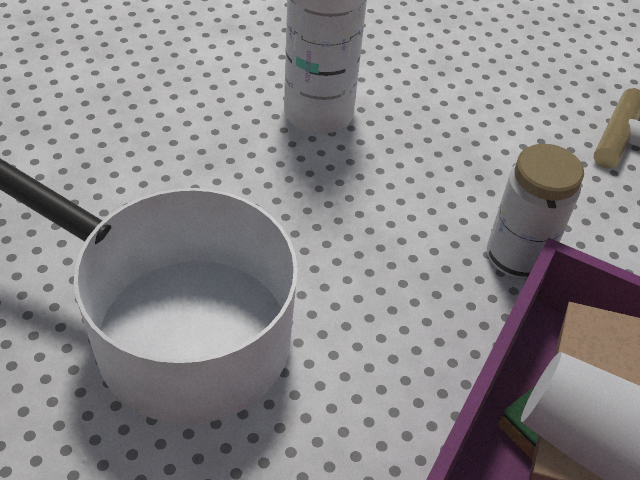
What depth would a depth sensor at the camera report for the pot at (x=179, y=296)? Tell me briefly. The pot at (x=179, y=296) is at a depth of 754 millimeters.
How much distance separates the camera from the jar at (x=534, y=207)? Tell me briefly. The camera is separated from the jar at (x=534, y=207) by 716 millimeters.
1900 millimeters — is point (x=346, y=146) closer than that to the camera? Reply YES or NO. YES.
From where this photo was taken, how far away is point (x=13, y=285)? Tell me briefly. Point (x=13, y=285) sits 757 millimeters from the camera.
Find the distance between point (x=476, y=446) and the jar at (x=534, y=207). Tell me briefly. The direct distance between point (x=476, y=446) and the jar at (x=534, y=207) works out to 202 millimeters.
What distance separates point (x=476, y=446) from the camera? Tell me briefly. Seen from the camera, point (x=476, y=446) lies at a depth of 678 millimeters.
